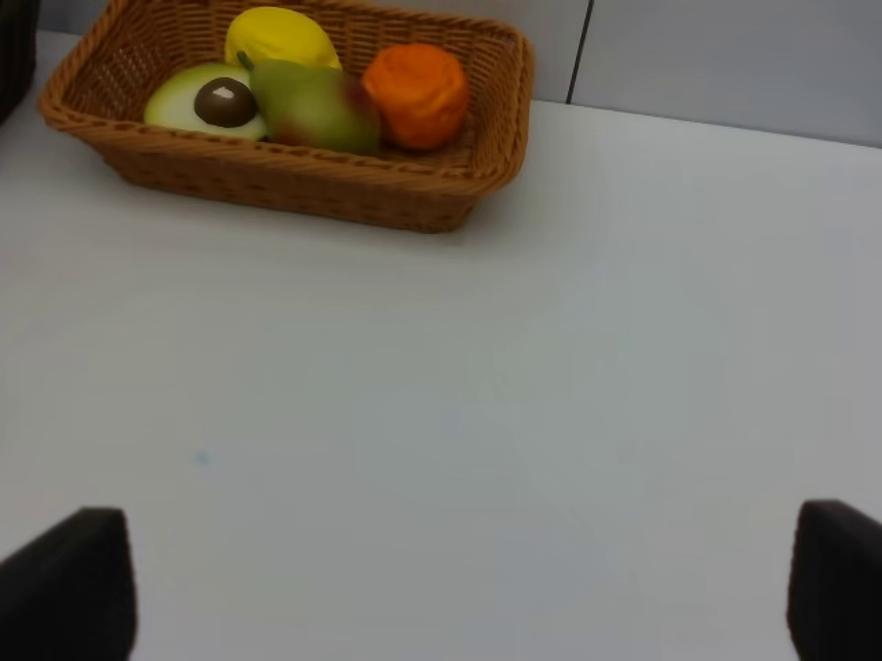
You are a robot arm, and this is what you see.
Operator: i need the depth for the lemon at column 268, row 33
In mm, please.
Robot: Somewhere near 560 millimeters.
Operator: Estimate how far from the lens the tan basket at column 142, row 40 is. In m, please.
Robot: Its depth is about 0.598 meters.
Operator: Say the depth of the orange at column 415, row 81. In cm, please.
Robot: I'd estimate 55.0 centimeters.
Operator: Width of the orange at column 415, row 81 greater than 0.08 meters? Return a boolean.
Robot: false
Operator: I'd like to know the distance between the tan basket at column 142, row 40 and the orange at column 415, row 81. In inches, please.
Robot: About 8.1 inches, straight-line.
